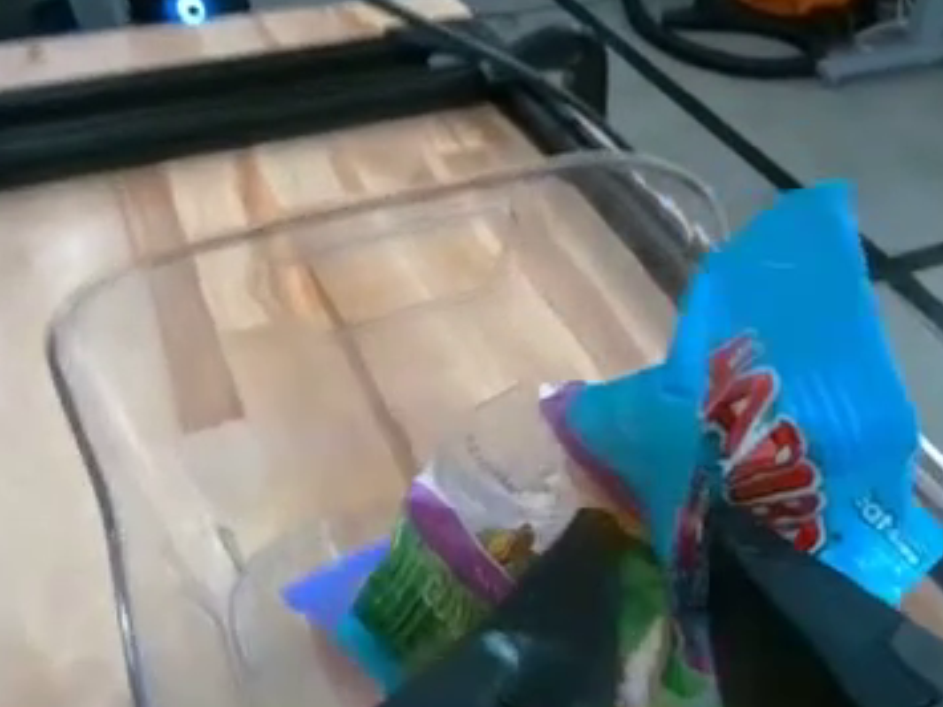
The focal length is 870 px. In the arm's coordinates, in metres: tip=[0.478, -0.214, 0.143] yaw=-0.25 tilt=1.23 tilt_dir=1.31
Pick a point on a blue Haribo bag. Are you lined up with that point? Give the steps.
Blue Haribo bag: pixel (795, 426)
Spot straight below the gripper: below the picture
Error right in the picture ≈ 0.013 m
Error up in the picture ≈ 0.007 m
Picture right, in the arm's axes = (cos(yaw), sin(yaw)) = (cos(-0.25), sin(-0.25)) = (0.969, -0.247)
Picture up, in the arm's axes = (-sin(yaw), cos(yaw)) = (0.247, 0.969)
Move = error right × picture right + error up × picture up = 0.013 × (0.969, -0.247) + 0.007 × (0.247, 0.969) = (0.014, 0.004) m
New position = tip + move = (0.478, -0.214) + (0.014, 0.004) = (0.492, -0.210) m
Length of the move = √(0.014² + 0.004²) = 0.015 m
Lined up (within 0.02 m)? 0.015 < 0.02, so yes
